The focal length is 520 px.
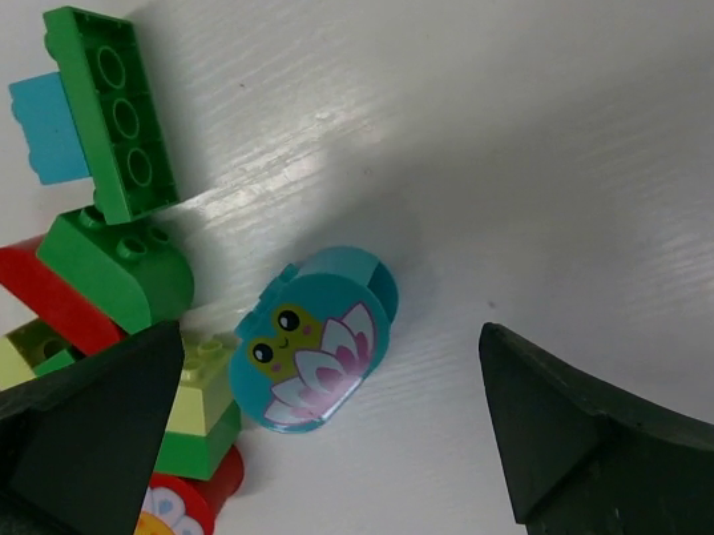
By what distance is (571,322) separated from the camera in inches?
7.04

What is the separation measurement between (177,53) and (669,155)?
0.161 meters

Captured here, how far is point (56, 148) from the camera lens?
159 millimetres

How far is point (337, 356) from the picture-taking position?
162mm

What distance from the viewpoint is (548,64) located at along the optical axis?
157 millimetres

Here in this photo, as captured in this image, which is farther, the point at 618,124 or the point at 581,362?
the point at 581,362

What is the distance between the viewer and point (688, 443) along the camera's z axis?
6.8 cm

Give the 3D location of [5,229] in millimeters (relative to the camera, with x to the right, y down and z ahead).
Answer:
(-142, -15, 206)

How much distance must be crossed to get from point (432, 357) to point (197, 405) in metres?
0.085

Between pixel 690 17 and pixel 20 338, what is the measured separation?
0.791 feet

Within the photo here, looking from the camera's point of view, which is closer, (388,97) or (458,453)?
(388,97)

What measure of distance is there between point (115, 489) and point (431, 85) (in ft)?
0.457

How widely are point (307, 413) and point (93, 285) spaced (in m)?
0.082

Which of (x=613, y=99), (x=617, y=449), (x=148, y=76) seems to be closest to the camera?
(x=617, y=449)

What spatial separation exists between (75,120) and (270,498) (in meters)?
0.166

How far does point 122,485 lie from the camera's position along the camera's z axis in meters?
0.112

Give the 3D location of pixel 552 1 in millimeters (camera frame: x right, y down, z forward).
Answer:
(57, -77, 152)

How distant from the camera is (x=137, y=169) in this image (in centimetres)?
17.1

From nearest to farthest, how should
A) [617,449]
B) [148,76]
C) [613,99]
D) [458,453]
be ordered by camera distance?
[617,449]
[613,99]
[148,76]
[458,453]

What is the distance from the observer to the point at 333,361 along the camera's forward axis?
0.163 m

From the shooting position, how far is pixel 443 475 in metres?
0.205

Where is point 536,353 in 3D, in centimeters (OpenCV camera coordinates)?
(4.1, 2.0, 11.9)
